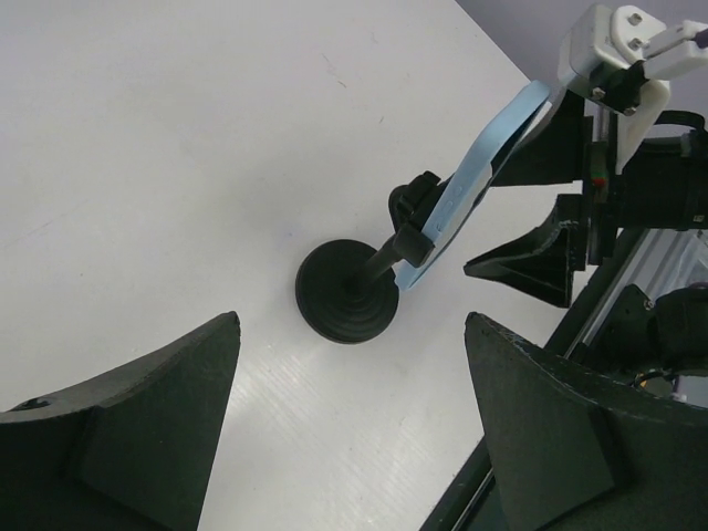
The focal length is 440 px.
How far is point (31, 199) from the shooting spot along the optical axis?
39.0 cm

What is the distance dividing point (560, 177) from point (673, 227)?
101 mm

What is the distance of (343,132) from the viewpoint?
0.529 metres

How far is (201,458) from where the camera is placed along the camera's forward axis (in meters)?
0.113

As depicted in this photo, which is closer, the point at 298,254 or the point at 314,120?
the point at 298,254

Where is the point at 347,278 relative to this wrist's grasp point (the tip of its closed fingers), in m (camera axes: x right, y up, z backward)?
(-0.008, 0.011, -0.299)

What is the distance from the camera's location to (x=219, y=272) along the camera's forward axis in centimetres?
42.6

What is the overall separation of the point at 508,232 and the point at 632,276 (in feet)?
0.697

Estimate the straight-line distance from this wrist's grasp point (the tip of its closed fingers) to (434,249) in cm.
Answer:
15.7

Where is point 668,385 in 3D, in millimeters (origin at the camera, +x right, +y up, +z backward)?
(410, -149, -565)

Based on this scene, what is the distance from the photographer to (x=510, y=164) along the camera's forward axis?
35.5 centimetres

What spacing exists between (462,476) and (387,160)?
14.45 inches

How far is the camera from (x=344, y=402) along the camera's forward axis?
0.428m

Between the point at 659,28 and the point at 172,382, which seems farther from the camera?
the point at 659,28

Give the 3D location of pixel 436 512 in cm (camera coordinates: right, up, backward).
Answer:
(7.8, -23.7, -42.4)

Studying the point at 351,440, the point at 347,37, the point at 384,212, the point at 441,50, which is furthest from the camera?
the point at 441,50

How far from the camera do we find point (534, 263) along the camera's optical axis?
297mm

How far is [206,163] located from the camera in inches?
17.98

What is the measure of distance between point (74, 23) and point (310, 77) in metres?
0.256

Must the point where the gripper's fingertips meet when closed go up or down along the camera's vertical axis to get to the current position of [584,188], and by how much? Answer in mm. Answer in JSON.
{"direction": "up", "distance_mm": 64}

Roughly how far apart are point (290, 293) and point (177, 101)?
0.244m

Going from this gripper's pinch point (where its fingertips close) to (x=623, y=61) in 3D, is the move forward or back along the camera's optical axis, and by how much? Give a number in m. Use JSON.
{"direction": "forward", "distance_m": 0.051}

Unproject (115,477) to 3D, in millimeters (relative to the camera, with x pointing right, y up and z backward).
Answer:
(-42, -35, -74)

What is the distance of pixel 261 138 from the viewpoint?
488mm

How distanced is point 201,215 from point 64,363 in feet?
0.586

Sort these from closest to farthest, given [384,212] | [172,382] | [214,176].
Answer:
[172,382] < [214,176] < [384,212]
